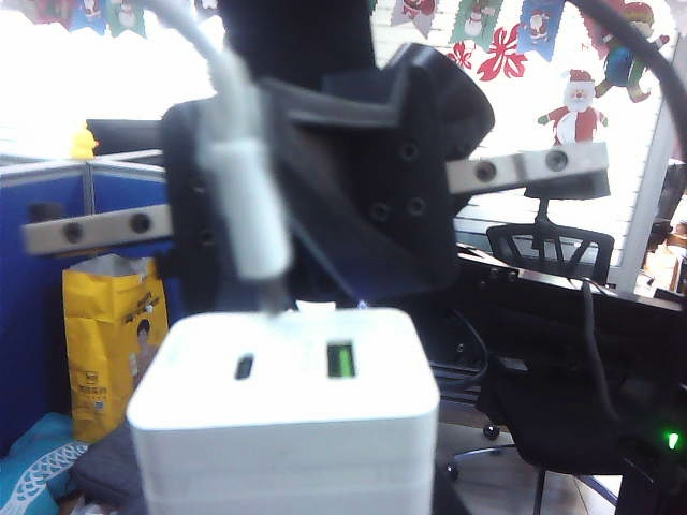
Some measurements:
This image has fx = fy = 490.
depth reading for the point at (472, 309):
0.3 meters
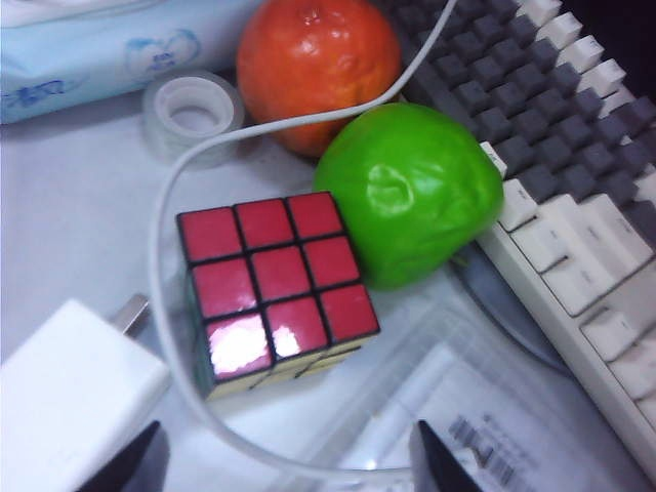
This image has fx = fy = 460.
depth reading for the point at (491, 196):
0.2 meters
